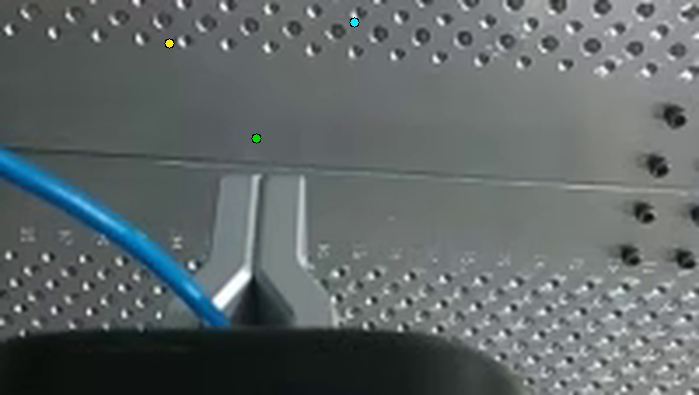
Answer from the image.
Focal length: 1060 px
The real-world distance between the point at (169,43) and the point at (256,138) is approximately 6.6 centimeters.
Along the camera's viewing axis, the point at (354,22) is 49.5 centimeters out.
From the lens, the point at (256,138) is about 53.5 centimeters away.
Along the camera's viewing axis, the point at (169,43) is 50.3 centimeters out.
